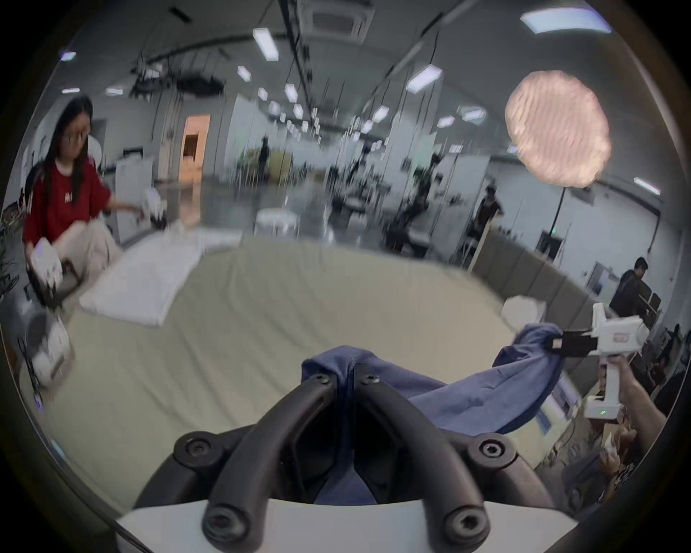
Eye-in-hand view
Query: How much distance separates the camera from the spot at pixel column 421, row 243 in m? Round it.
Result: It's roughly 2.74 m from the lens.
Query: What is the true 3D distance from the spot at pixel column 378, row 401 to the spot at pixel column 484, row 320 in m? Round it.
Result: Around 0.93 m.
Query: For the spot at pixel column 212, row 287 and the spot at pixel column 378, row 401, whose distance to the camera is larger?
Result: The spot at pixel column 212, row 287 is more distant.
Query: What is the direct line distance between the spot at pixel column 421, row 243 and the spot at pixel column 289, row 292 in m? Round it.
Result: About 2.51 m apart.
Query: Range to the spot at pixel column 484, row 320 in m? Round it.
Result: The depth is 0.76 m.
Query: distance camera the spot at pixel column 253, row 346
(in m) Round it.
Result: Estimated at 0.42 m.
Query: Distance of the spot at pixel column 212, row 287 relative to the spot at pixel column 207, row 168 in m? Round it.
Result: approx 7.03 m
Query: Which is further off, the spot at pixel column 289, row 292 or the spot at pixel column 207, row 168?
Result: The spot at pixel column 207, row 168 sits farther back.
